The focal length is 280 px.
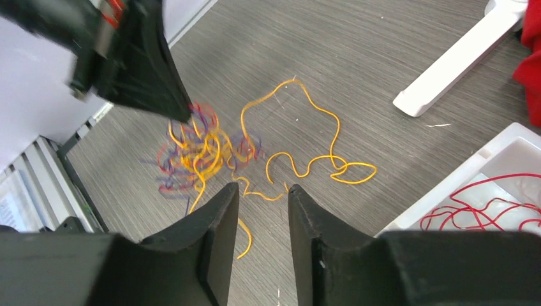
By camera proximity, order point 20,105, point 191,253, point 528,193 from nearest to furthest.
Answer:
point 191,253 → point 528,193 → point 20,105

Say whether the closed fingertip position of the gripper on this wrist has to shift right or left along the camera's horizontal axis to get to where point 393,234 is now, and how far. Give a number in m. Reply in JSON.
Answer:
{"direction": "right", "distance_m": 0.019}

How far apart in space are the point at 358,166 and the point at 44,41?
0.521 m

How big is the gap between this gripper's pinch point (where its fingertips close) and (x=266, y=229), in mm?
180

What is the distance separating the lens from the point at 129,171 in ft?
1.364

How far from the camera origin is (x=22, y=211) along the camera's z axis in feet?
1.473

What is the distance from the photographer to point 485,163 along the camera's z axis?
203mm

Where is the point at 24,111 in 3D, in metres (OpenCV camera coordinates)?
(-0.425, -0.079, 0.478)

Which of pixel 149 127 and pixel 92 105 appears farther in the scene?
pixel 92 105

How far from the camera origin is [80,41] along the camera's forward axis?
0.644 ft

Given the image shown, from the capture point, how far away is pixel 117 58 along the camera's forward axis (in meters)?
0.216

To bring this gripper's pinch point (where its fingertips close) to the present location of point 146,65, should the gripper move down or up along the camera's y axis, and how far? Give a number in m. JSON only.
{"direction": "up", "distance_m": 0.095}

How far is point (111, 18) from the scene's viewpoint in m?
0.188

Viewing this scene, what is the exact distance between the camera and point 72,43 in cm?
20.3

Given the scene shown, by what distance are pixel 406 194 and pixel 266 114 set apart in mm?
197

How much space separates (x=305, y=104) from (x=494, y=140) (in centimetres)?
20.5

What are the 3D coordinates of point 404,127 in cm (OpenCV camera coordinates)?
(15.5, -3.2, 31.1)

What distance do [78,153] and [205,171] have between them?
26.1 centimetres

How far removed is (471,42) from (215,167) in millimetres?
334

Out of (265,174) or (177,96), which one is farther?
(265,174)

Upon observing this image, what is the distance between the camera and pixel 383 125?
12.56 inches

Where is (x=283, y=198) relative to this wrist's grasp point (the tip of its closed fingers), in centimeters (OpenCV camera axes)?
(2.2, 3.1, 17.5)

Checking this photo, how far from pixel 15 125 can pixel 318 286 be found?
0.621 meters

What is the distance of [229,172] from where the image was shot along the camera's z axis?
360 millimetres

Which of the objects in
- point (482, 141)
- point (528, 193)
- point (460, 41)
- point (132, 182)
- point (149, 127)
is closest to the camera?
point (528, 193)

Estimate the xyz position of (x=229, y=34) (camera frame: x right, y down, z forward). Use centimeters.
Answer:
(-6.2, -20.4, 45.9)
